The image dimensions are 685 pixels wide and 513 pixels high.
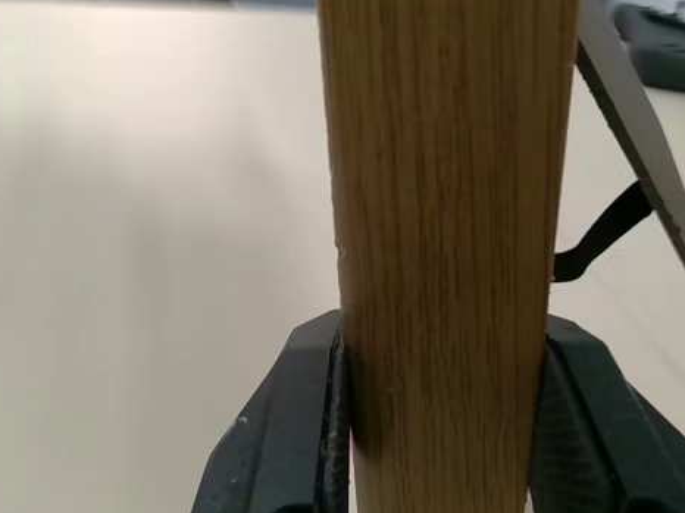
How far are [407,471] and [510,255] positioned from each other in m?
0.037

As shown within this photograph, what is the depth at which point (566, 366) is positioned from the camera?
0.239 feet

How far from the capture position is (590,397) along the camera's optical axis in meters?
0.067

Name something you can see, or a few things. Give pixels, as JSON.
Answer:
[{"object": "fold-out stand", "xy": [638, 125]}]

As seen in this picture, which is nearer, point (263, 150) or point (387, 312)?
point (387, 312)

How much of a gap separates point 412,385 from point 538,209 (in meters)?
0.029

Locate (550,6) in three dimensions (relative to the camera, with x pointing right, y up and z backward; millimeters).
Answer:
(23, 27, -63)

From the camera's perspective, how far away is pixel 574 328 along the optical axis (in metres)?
0.081

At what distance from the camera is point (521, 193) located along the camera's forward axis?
69 mm

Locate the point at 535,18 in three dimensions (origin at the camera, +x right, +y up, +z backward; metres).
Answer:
(0.021, 0.026, -0.063)

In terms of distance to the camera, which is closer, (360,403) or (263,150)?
(360,403)

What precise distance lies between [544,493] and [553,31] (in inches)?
2.35

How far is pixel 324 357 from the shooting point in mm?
78

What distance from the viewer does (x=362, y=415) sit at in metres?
0.083

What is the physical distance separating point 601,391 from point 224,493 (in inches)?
1.77

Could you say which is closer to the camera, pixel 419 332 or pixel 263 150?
pixel 419 332

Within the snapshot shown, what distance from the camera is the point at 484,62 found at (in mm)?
65

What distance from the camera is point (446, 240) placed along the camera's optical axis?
0.071 metres
